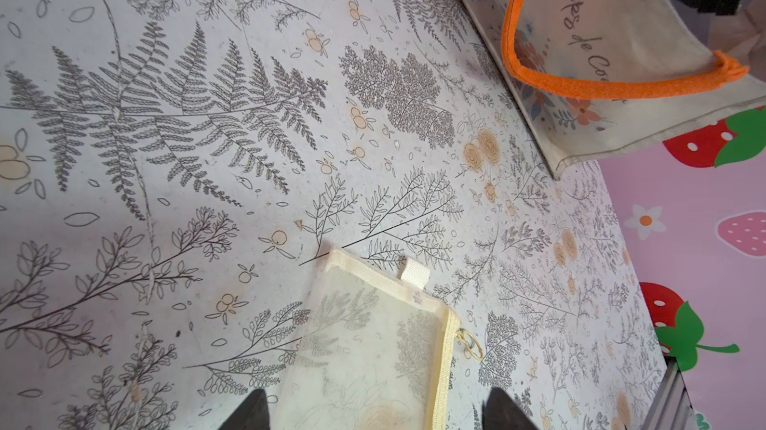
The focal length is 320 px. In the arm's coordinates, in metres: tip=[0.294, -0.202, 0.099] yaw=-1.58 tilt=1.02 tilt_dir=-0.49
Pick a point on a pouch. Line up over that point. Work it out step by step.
Pouch: pixel (372, 417)
Spot straight below the gripper: (276, 383)
Gap right in the picture: about 0.059 m
Gap up in the picture: about -0.019 m
Picture right, in the arm's axes = (cos(yaw), sin(yaw)) = (cos(-1.58), sin(-1.58)) = (-0.009, -1.000)
Picture up, in the arm's axes = (-sin(yaw), cos(yaw)) = (1.000, -0.009)
Move = gap right * picture right + gap up * picture up = 0.059 * (-0.009, -1.000) + (-0.019) * (1.000, -0.009) = (-0.020, -0.059) m
Target = tip + move = (0.294, -0.202) + (-0.020, -0.059) = (0.274, -0.261) m
Distance to move = sqrt((-0.020)^2 + (-0.059)^2) = 0.062 m
Lined up to begin with (within 0.02 m)? 0.062 >= 0.02, so no
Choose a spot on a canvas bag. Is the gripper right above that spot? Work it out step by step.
Canvas bag: pixel (632, 82)
Spot straight below the gripper: (276, 383)
Gap right in the picture: about 0.247 m
Gap up in the picture: about 0.220 m
Picture right, in the arm's axes = (cos(yaw), sin(yaw)) = (cos(-1.58), sin(-1.58)) = (-0.009, -1.000)
Picture up, in the arm's axes = (-sin(yaw), cos(yaw)) = (1.000, -0.009)
Move = gap right * picture right + gap up * picture up = 0.247 * (-0.009, -1.000) + 0.220 * (1.000, -0.009) = (0.218, -0.249) m
Target = tip + move = (0.294, -0.202) + (0.218, -0.249) = (0.512, -0.451) m
Distance to move = sqrt(0.218^2 + (-0.249)^2) = 0.331 m
Lined up (within 0.02 m)? 0.331 >= 0.02, so no
